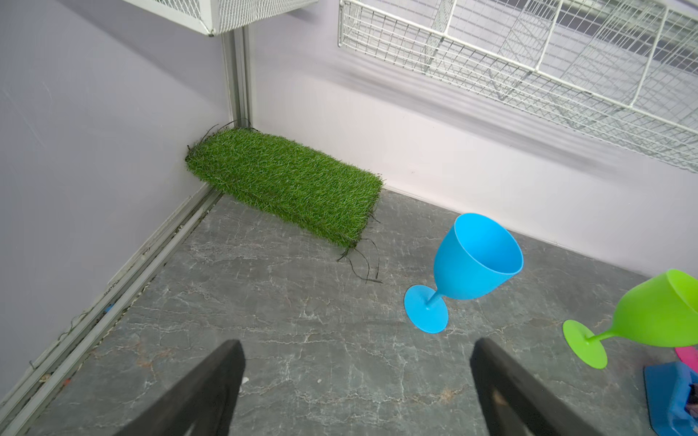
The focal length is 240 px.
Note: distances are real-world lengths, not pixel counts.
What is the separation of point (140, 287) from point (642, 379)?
78.7cm

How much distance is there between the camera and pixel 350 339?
13.33 inches

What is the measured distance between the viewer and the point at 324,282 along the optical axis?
1.261ft

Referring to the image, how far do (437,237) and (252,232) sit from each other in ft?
1.175

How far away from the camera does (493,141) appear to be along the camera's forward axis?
0.508m

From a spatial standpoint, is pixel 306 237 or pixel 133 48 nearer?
pixel 133 48

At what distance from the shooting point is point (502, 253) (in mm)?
294

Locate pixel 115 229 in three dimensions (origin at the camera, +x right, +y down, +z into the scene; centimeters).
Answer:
(-32.0, 1.8, 33.1)

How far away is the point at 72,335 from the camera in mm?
273

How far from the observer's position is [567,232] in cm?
59.8

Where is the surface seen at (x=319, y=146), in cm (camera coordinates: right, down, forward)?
(-7.7, -15.5, 58.7)

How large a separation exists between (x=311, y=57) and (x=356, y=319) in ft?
1.488

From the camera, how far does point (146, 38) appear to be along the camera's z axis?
1.011 ft

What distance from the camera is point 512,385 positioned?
7.0 centimetres

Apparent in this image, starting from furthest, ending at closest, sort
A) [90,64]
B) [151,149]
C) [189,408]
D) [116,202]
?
[151,149] → [116,202] → [90,64] → [189,408]

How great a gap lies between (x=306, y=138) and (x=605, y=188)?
66.1 cm

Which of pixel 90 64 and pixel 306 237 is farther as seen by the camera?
pixel 306 237

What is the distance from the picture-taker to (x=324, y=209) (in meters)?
0.429

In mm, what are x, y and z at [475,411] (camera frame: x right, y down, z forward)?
(160, 239, 317)

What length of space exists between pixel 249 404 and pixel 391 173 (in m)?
0.484

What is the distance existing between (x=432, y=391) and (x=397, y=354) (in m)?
0.058

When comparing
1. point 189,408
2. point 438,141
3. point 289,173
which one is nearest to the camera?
point 189,408

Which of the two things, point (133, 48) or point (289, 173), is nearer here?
point (133, 48)
